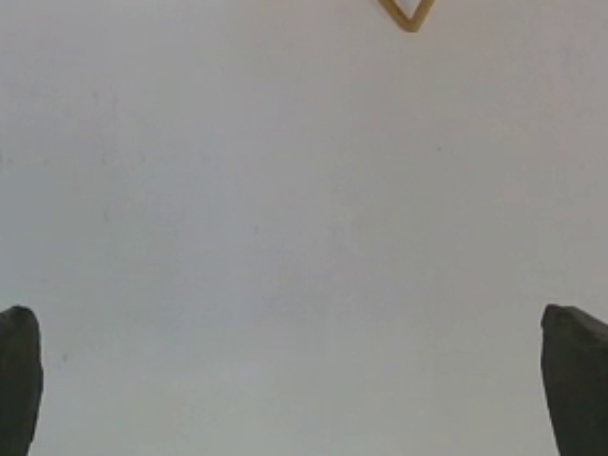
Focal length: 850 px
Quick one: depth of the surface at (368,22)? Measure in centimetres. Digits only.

37.4

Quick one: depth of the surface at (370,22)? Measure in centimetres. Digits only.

37.4

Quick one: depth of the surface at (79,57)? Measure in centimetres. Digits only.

35.1

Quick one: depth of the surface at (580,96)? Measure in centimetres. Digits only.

37.7

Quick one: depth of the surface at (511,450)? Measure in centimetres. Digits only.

32.6

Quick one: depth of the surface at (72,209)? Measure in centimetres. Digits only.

33.1

